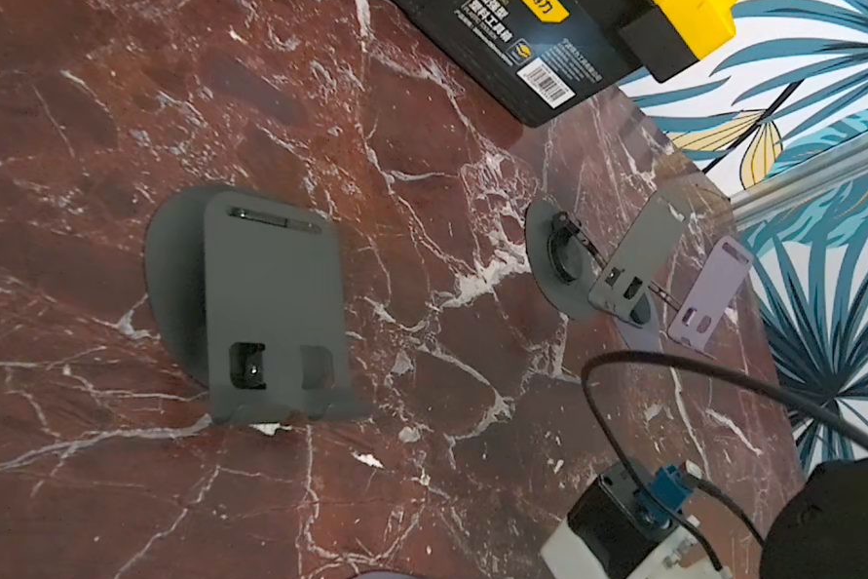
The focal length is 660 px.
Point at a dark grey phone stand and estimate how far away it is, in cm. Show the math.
Pixel: (245, 289)
Edges: (157, 323), (342, 290)
Span in the image = √((342 - 157)² + (323 - 290)²) = 188 px
True span ≈ 6.9 cm
Distance from the camera = focal length × true span / span in the image = 660 × 6.9 / 188 = 24.2 cm
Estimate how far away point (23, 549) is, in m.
0.18
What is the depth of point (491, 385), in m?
0.36
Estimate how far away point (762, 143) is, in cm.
84.3
